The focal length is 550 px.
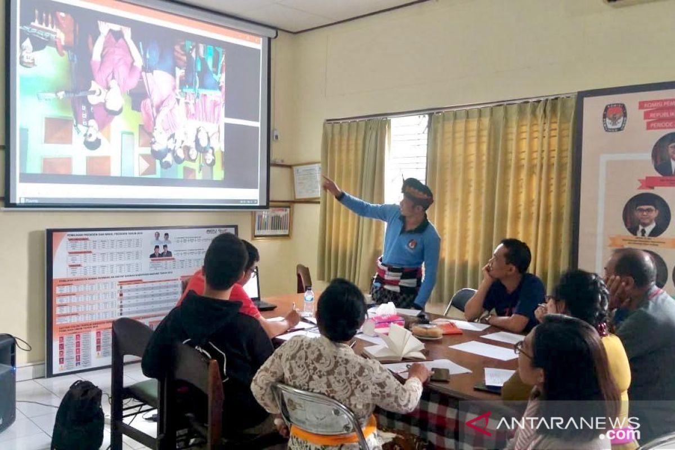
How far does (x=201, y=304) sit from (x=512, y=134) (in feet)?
8.05

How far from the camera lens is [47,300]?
12.0ft

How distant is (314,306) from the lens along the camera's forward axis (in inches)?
118

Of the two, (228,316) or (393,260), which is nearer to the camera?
(228,316)

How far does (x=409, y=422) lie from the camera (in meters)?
1.96

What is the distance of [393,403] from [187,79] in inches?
134

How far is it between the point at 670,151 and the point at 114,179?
352 centimetres

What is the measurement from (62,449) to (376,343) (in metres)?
1.58

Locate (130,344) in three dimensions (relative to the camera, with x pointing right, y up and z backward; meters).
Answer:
(-0.82, -0.47, -2.17)

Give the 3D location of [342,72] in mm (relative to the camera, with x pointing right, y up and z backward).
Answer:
(41, 1315, -4699)

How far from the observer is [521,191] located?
3.51 metres

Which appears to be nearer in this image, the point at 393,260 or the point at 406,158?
the point at 393,260

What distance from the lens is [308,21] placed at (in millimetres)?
4699

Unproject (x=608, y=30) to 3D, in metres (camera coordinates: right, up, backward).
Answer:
(1.59, 1.14, -3.19)

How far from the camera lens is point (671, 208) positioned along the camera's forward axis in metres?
2.94

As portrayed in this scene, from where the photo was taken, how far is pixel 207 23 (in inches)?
170

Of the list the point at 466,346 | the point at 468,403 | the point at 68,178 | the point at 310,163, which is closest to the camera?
the point at 468,403

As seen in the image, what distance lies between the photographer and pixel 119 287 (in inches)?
156

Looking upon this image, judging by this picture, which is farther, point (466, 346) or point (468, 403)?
point (466, 346)

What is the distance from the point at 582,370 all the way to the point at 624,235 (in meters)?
2.13

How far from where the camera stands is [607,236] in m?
3.17

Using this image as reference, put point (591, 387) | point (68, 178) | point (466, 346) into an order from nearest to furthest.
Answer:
point (591, 387) < point (466, 346) < point (68, 178)

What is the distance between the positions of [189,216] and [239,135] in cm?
80
